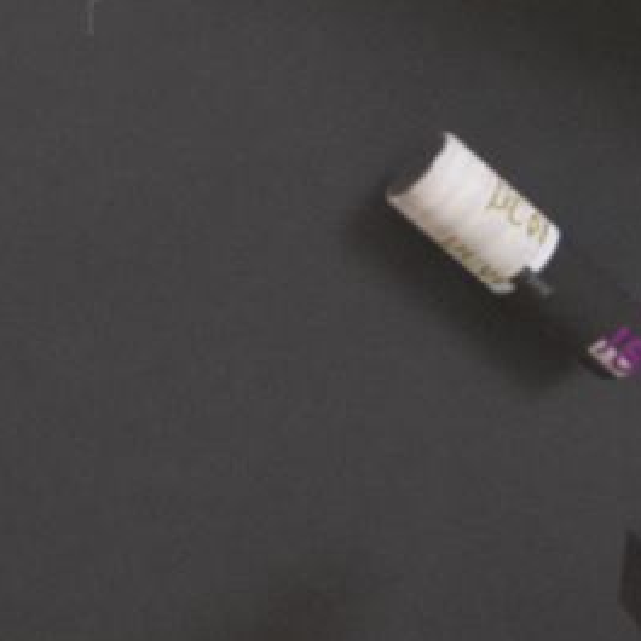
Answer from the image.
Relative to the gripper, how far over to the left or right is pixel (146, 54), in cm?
1.9 left
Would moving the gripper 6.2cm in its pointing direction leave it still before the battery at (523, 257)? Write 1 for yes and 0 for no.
0
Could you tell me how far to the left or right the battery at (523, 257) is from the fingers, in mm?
41 right
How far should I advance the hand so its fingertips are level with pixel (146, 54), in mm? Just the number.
45
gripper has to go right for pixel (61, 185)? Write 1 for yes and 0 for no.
0
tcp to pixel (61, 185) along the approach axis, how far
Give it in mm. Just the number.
46
